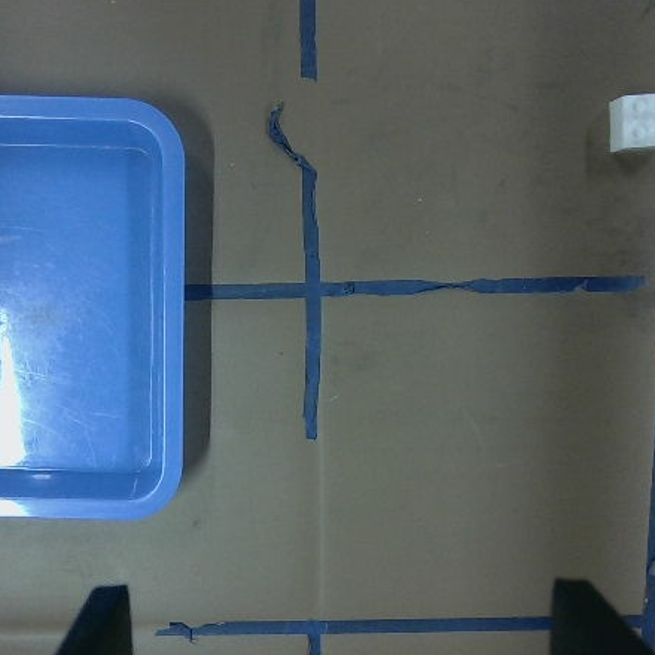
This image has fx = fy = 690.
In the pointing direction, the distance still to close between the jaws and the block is 0.281 m.
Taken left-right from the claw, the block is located 0.208 m right.
